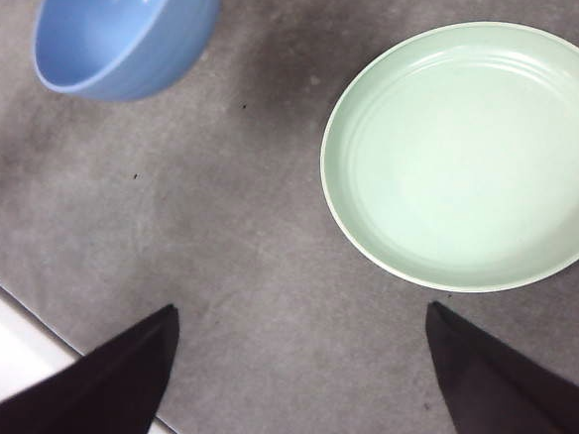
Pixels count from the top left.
> i need the depth for the bowl seen at <127, 29>
A) 31.0 cm
B) 19.0 cm
A)
> Check: the plate seen at <468, 157> nearer than 70 cm to camera?
A) No
B) Yes
B)
> Checking: how far is the plate seen at <468, 157> from the bowl seen at <127, 29>?
A) 25.5 cm
B) 14.6 cm
A)
> Give me the depth of pixel <124, 141>.
A) 66.5 cm
B) 99.6 cm
C) 44.4 cm
D) 29.6 cm
C)
